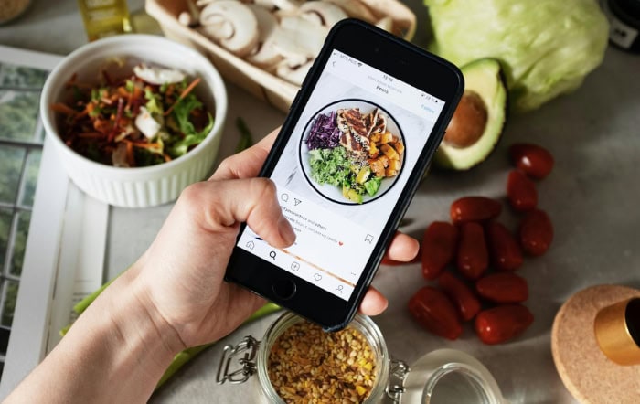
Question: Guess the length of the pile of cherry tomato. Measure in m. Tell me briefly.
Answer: About 0.133 m.

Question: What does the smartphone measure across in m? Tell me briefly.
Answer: Something like 0.079 m.

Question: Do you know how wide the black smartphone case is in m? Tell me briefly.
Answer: Just about 0.084 m.

